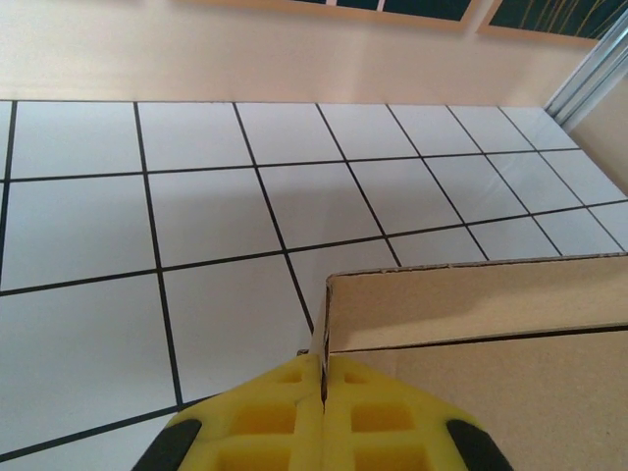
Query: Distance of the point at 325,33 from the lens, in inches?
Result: That's 15.5 inches.
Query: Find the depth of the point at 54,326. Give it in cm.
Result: Roughly 24.7 centimeters.
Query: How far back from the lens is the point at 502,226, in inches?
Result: It's roughly 16.5 inches from the lens.
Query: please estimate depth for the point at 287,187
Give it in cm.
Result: Around 37.0 centimeters.
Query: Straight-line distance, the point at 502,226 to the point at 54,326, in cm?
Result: I'd say 41.7 centimeters.
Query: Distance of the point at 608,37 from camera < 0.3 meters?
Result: no
